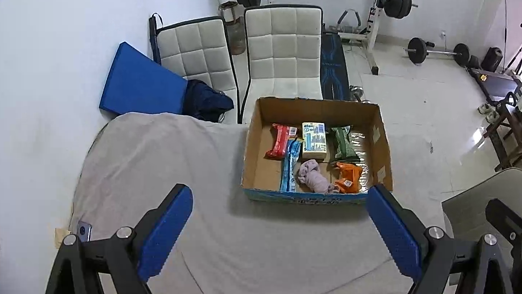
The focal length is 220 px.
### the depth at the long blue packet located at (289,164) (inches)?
~20.6 inches

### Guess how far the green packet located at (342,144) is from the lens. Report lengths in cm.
~52.7 centimetres

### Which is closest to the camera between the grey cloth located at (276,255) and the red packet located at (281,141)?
the grey cloth

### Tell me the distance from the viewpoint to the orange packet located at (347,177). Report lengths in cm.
~49.6 centimetres

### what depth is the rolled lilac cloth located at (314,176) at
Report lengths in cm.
~49.3 centimetres

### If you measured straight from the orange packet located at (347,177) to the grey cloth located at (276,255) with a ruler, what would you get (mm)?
~241 millimetres

